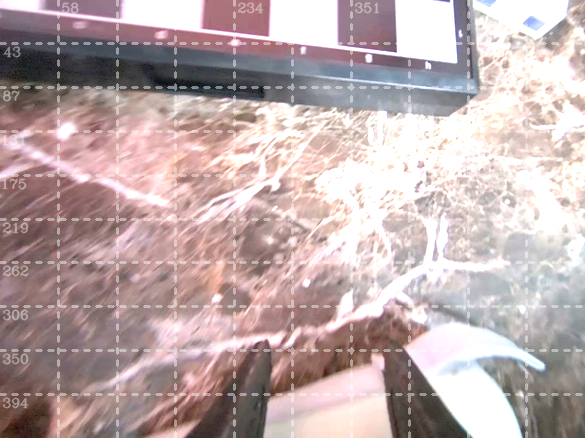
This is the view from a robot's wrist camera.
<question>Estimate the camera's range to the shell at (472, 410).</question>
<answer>0.109m</answer>
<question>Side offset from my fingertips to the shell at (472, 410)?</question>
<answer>right 0.066m</answer>
